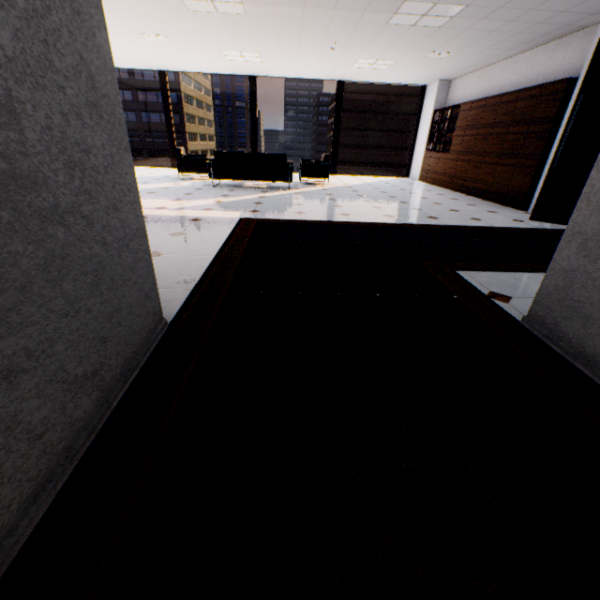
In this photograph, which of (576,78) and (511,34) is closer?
(576,78)

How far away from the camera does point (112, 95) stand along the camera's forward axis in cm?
120

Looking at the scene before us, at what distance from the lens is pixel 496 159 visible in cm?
680

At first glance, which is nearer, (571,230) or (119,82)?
(571,230)

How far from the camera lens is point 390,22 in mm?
5328

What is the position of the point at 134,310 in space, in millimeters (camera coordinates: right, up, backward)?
(-784, -51, -1421)

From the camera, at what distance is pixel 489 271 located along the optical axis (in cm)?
289

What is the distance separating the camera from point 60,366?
0.96m

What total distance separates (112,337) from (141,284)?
0.33 metres

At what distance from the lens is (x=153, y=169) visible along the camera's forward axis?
10.7 meters

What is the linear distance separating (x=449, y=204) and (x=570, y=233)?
524cm

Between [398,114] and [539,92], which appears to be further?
[398,114]

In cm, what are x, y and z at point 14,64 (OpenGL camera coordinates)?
(-74, 61, -78)

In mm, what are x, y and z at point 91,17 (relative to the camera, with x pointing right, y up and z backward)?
(-744, 1008, -1069)

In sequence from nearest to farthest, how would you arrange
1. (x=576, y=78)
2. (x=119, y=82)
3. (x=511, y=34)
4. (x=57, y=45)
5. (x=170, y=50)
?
(x=57, y=45)
(x=576, y=78)
(x=511, y=34)
(x=170, y=50)
(x=119, y=82)

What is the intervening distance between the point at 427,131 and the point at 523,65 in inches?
147

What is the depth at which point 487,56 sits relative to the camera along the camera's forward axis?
701 cm

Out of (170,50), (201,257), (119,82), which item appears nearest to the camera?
(201,257)

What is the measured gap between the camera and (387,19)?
17.1ft

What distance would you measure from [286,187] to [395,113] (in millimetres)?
64369

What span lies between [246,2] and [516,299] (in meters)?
5.97

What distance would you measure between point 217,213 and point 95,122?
12.1ft

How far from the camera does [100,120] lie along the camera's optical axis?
1.14 meters
